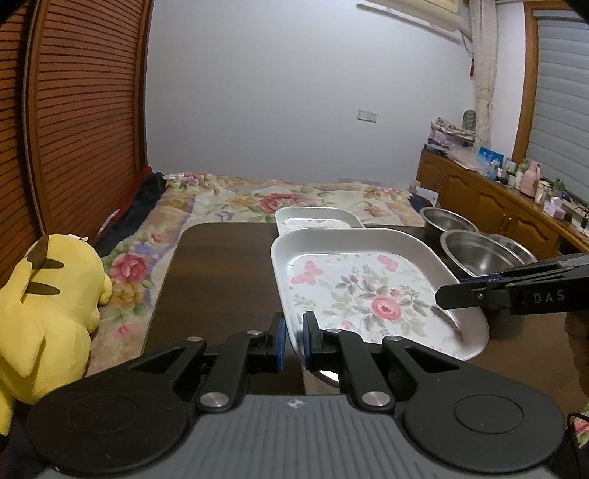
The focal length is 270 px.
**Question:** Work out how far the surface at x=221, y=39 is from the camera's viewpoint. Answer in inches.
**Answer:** 59

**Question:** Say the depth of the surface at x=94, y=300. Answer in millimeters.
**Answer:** 479

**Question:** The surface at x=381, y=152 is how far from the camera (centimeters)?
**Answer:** 216

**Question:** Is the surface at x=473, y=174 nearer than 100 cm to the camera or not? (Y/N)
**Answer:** N

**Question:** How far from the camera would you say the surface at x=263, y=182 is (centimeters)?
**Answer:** 145

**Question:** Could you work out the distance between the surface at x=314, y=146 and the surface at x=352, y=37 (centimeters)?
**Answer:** 100

